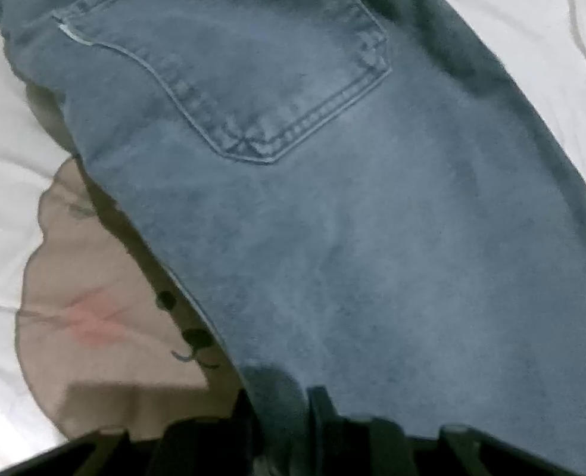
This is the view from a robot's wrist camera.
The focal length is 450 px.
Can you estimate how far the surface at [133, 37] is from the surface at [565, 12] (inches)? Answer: 14.5
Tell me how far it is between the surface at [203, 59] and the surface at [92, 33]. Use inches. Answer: 2.5
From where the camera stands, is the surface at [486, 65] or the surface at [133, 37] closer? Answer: surface at [133, 37]
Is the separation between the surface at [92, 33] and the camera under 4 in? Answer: no
